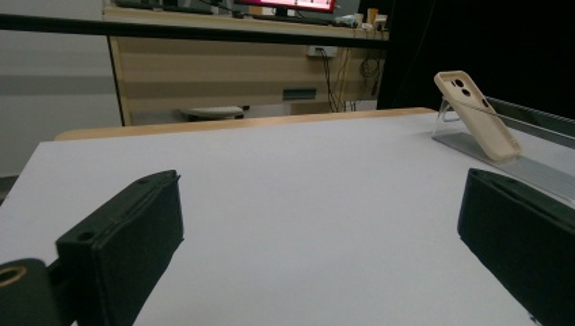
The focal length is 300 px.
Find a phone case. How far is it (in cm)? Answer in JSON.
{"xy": [498, 143], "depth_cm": 43.3}
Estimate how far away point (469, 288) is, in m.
0.217
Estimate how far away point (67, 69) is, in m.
1.156
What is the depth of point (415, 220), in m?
0.288
